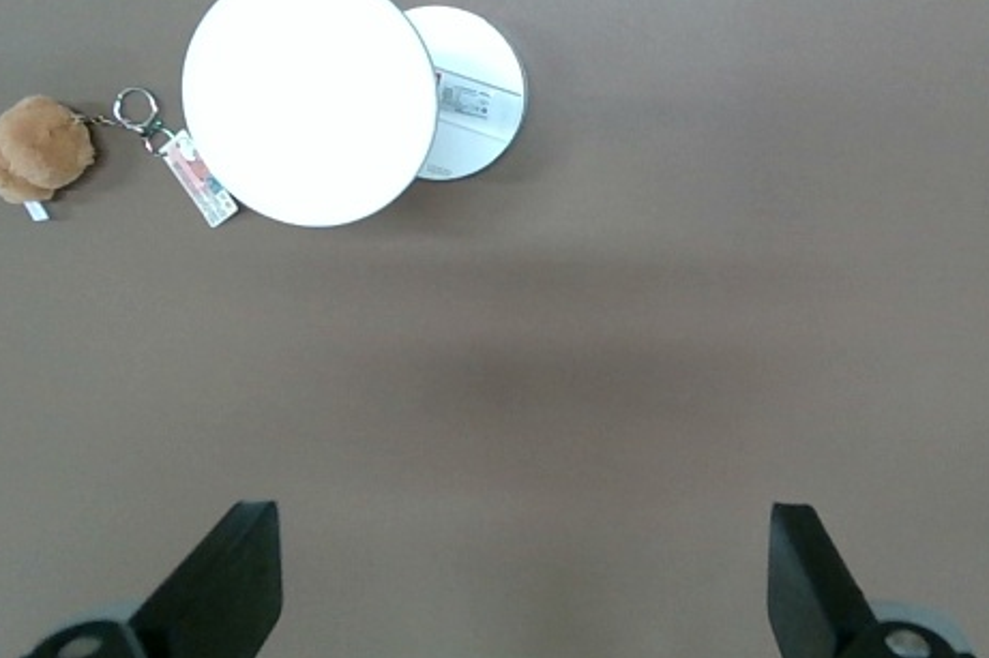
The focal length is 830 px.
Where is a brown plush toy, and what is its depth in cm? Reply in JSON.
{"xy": [37, 151], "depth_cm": 55.7}
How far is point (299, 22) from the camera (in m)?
0.365
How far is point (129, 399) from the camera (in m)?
0.631
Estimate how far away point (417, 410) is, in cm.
63.2
